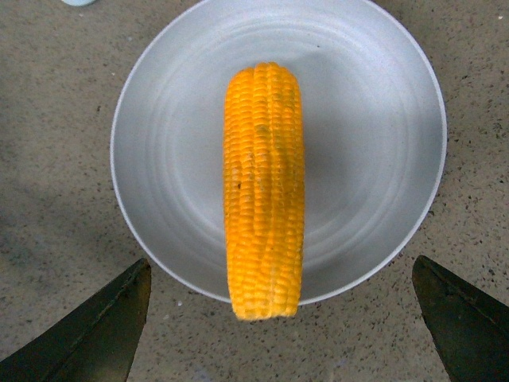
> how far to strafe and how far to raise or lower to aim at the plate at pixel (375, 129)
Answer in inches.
right: 2.9 inches, up: 0.0 inches
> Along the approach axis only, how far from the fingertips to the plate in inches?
around 5.3 inches
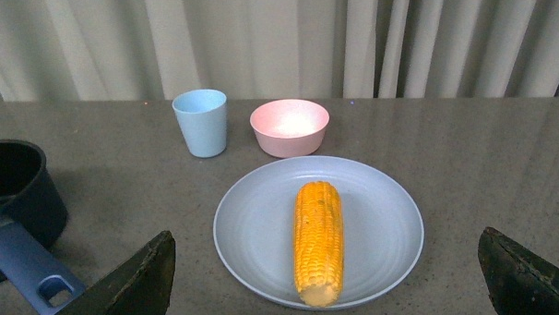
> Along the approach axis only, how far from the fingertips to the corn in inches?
around 7.4 inches
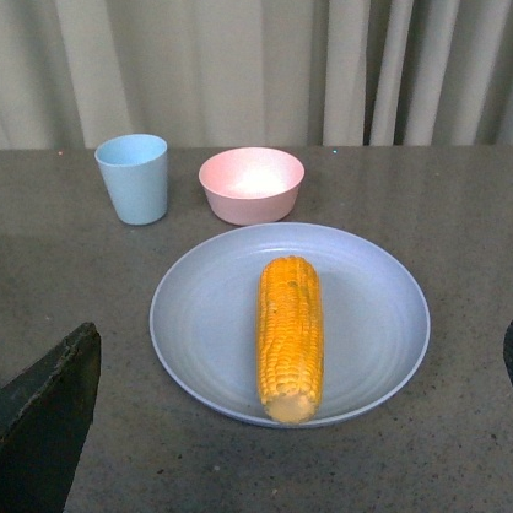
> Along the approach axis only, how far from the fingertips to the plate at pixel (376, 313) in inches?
around 9.7 inches
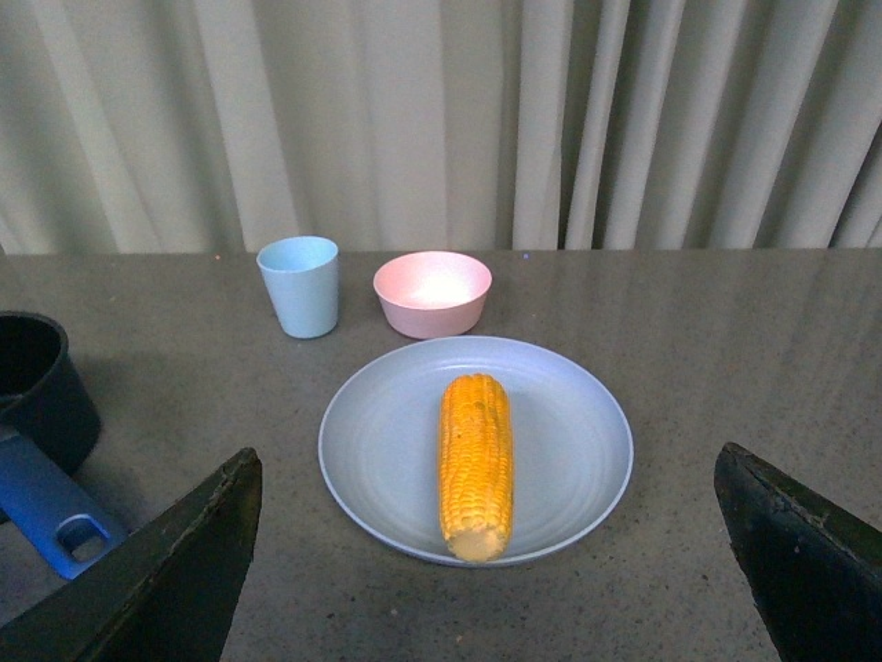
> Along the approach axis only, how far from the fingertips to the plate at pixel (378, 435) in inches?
around 10.0 inches
